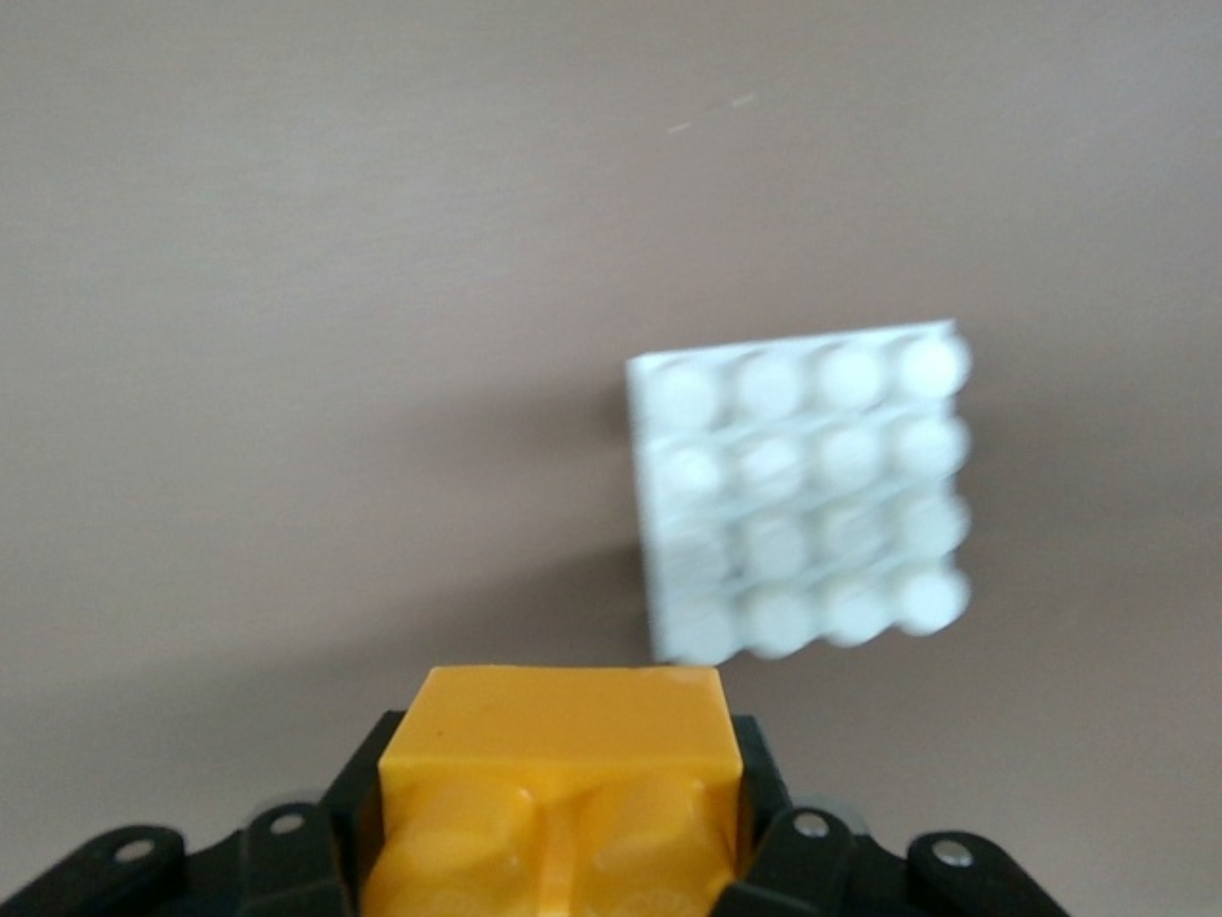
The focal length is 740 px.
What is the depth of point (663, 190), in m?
0.27
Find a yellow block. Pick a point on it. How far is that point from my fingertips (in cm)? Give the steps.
Where the fingertips would meet: pixel (570, 746), depth ≈ 16.4 cm
Yellow block: pixel (548, 791), depth ≈ 12.1 cm
Ahead = object depth − fingertip depth = 12.1 − 16.4 = -4.3 cm
Right of the fingertips ≈ -0.1 cm
Down from the fingertips ≈ -0.9 cm
Total distance = √(ahead² + right² + down²) = √((-4.3)² + (-0.1)² + (-0.9)²) = 4.4 cm
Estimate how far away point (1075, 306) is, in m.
0.30
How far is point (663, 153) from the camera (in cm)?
26.7
